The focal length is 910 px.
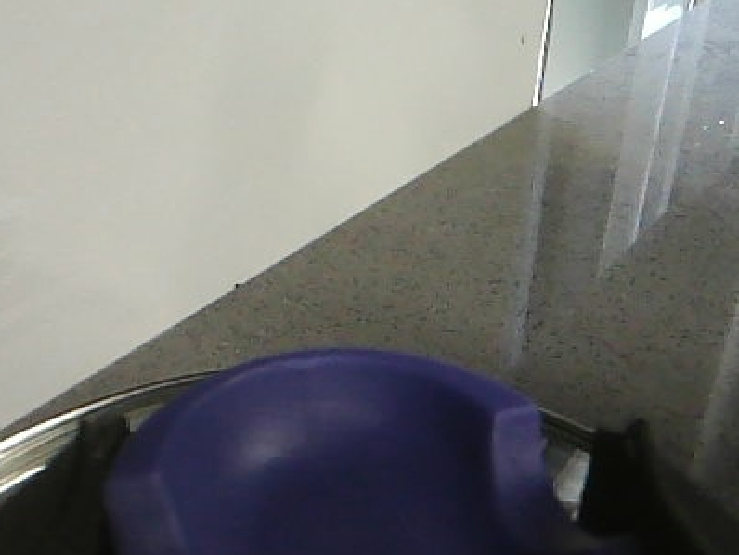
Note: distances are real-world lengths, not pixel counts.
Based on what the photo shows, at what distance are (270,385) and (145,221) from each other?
331mm

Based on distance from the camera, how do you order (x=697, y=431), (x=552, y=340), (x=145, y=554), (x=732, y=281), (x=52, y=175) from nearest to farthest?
(x=145, y=554) < (x=52, y=175) < (x=697, y=431) < (x=552, y=340) < (x=732, y=281)

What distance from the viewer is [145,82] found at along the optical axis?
0.40m

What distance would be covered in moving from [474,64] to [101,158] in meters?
0.32

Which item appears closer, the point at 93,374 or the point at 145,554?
the point at 145,554

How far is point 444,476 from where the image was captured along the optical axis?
0.10m

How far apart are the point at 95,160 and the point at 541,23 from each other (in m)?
0.42

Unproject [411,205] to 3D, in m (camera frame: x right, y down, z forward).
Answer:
(0.027, -0.047, 0.588)

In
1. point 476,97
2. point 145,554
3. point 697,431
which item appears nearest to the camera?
point 145,554

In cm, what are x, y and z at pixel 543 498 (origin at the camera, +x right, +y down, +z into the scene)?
(1.9, 2.4, 10.1)

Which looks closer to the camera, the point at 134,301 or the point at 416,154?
the point at 134,301

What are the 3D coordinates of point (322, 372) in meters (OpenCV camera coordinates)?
(-0.006, 0.012, 0.112)

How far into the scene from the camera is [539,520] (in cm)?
9.9

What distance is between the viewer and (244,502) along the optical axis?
102 millimetres

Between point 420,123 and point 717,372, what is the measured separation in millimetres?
249

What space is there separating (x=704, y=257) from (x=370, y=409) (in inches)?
18.99

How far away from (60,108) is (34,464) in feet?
0.57

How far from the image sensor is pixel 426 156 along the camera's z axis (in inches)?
24.63

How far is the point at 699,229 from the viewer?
22.68 inches

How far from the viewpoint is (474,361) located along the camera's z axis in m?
0.46

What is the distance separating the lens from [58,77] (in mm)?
357

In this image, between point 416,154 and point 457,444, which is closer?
point 457,444

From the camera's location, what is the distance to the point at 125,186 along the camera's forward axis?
40.7 centimetres
